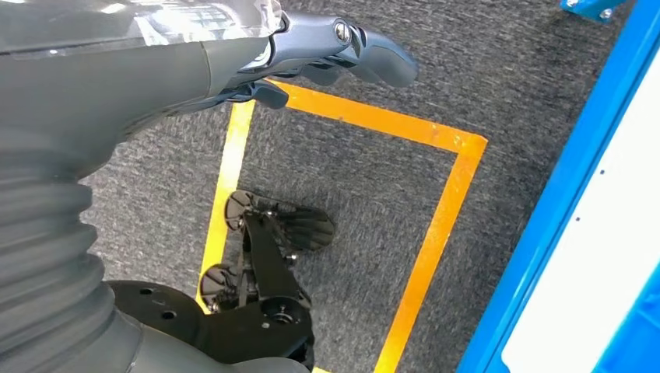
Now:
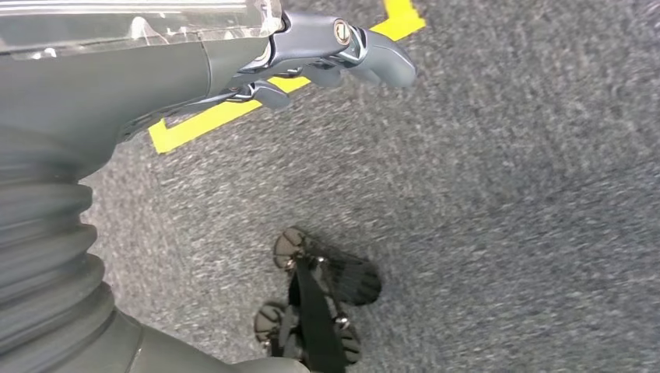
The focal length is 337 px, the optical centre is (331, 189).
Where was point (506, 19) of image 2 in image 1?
out of view
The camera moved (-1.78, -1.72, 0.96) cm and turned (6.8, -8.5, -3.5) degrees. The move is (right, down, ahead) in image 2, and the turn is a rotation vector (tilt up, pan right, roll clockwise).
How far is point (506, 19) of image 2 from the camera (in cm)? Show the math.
Match in image 1: out of view, so can't triangulate
Depth ≈ 25.0 cm
